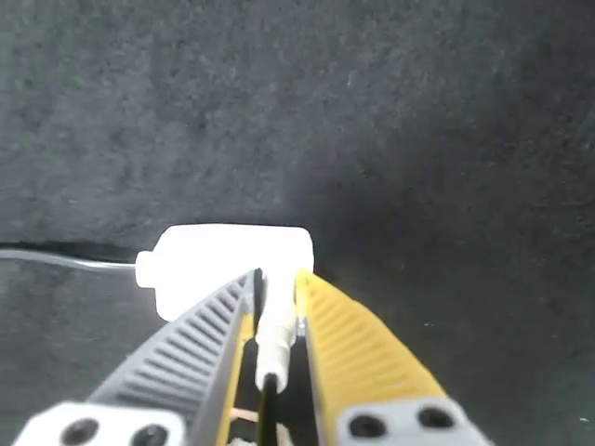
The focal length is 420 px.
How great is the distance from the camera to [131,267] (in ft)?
0.479

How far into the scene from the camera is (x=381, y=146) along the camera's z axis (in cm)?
13.0

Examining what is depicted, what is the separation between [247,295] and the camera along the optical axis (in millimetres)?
117

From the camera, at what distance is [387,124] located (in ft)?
0.416

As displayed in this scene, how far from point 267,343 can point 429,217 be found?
68 mm

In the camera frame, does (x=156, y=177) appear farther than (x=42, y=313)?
No

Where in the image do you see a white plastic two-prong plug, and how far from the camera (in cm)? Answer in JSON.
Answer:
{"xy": [228, 266], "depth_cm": 13.6}

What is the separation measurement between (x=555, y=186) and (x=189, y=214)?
0.387 feet

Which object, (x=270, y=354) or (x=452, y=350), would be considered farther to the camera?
(x=452, y=350)

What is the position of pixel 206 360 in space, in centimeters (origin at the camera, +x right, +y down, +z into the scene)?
(-1.7, 3.1, 9.1)

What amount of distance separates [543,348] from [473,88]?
10.7cm

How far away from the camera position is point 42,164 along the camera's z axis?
5.17 inches

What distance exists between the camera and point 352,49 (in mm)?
118

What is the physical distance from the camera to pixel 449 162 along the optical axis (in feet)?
0.433

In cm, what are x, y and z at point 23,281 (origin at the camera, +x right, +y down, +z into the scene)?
(-9.2, 2.2, 14.8)

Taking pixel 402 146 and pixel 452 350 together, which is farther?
pixel 452 350

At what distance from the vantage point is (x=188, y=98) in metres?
0.123

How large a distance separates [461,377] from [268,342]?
0.325 feet
